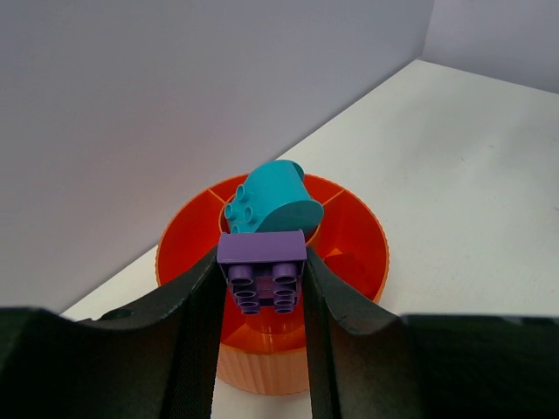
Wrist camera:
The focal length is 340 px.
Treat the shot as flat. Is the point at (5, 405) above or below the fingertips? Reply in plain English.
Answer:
In the shot, the point at (5, 405) is below the fingertips.
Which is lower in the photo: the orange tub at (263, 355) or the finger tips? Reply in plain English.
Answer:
In the photo, the orange tub at (263, 355) appears lower than the finger tips.
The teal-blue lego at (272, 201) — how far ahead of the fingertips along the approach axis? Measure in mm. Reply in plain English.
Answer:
Approximately 36 millimeters.
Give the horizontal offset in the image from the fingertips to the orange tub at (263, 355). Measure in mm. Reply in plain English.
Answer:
Looks like 1 millimeter to the left.
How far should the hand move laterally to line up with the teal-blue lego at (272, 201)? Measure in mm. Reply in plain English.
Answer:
3 millimeters to the right.
